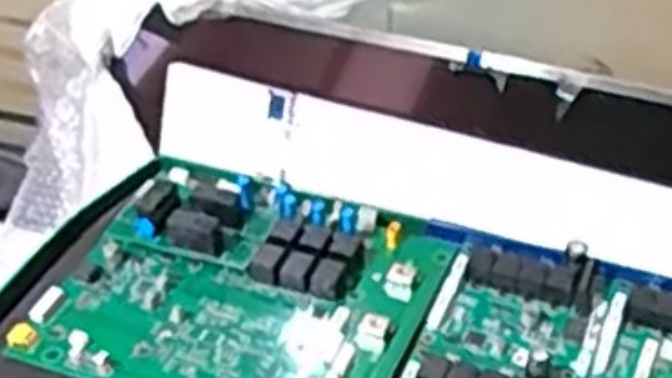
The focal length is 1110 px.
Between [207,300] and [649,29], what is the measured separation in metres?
0.529

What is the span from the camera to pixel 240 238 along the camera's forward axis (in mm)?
657

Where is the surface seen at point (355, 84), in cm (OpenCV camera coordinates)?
(1.8, -9.6, 103.7)

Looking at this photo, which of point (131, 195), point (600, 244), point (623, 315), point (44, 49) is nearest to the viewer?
point (623, 315)

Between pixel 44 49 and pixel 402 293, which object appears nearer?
pixel 402 293

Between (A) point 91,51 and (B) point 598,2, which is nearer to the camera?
(B) point 598,2

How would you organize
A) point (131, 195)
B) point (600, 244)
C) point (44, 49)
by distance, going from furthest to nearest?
point (44, 49) > point (600, 244) > point (131, 195)

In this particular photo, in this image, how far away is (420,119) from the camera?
1.008m

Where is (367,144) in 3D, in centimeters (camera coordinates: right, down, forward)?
(3.0, -4.1, 103.0)

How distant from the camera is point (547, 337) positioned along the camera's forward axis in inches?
24.03

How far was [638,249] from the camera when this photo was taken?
0.940m

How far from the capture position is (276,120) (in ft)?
3.496

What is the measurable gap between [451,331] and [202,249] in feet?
0.521

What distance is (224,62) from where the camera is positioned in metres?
1.077

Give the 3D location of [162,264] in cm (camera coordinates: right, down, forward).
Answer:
(-10.1, 4.4, 66.0)

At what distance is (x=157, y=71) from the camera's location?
3.638ft

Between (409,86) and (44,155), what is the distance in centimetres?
38.6

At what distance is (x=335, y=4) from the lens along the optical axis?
1036mm

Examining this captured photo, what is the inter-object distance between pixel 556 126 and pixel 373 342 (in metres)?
0.401

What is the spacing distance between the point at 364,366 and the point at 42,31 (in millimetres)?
631

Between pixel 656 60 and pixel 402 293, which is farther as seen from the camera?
pixel 656 60

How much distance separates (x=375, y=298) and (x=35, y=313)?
0.621ft

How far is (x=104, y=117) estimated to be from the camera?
113.8cm
